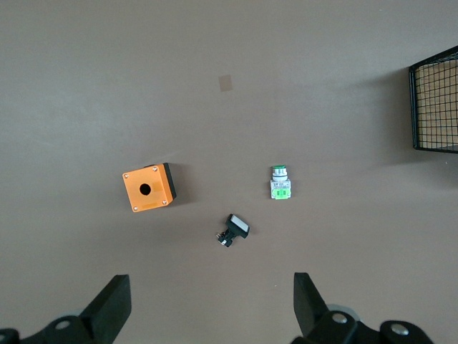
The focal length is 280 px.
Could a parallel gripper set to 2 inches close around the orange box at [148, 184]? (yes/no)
No.
